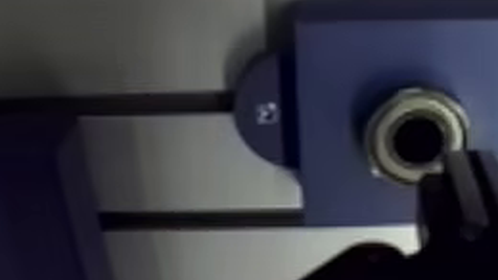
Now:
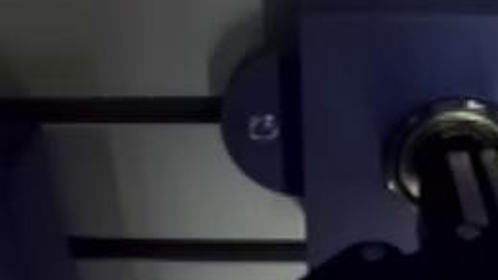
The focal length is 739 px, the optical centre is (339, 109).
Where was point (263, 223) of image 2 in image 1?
[267, 195]
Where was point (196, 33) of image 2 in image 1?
[207, 41]
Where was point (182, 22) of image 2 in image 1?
[196, 32]
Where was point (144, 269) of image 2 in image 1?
[161, 237]
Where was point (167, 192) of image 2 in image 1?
[183, 171]
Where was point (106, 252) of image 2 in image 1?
[130, 225]
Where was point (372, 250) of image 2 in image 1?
on the gripper
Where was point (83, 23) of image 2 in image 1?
[116, 35]
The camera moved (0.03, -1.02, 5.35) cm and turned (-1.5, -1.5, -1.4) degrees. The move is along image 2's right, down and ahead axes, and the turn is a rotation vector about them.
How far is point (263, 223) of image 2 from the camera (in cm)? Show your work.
In image 1: (267, 195)
Lens distortion: small
Without the rotation = (267, 195) rotated by (1.5, 1.5, 1.4) degrees = (285, 174)
Shift in y = 174 - 223 = -49 px
Pixels from centre = 174 - 109 = 65 px
Depth = (focal length × move down - pixels from centre × move ahead) / shift = (739 × (-1.02) - 65 × 5.35) / (-49) = (-753.78 - 347.75) / (-49) = -1101.53 / (-49) = 22.5 cm
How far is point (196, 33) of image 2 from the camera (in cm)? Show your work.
In image 1: (207, 41)
Lens distortion: small
Without the rotation = (207, 41) rotated by (1.5, 1.5, 1.4) degrees = (228, 19)
Shift in x = 228 - 196 = 32 px
Pixels from centre = 228 - 339 = -111 px
Depth = (focal length × move right - pixels from centre × move ahead) / shift = (739 × 0.03 - (-111) × 5.35) / 32 = (22.17 - (-593.85)) / 32 = 616.02 / 32 = 19.3 cm
